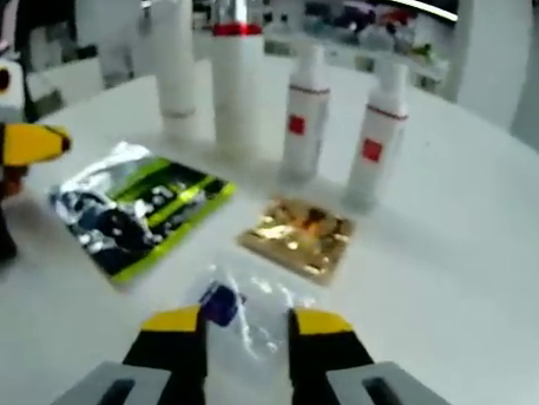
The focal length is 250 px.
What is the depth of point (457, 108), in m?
0.58
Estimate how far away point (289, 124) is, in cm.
19.2
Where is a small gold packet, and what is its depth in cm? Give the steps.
Position in the image: (296, 234)
Endpoints: (260, 214), (343, 256)
Span in the image = √((343 − 260)² + (256 − 214)²) = 93 px
True span ≈ 6.5 cm
Distance from the camera = focal length × true span / span in the image = 250 × 6.5 / 93 = 17.5 cm
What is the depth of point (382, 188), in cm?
17.8
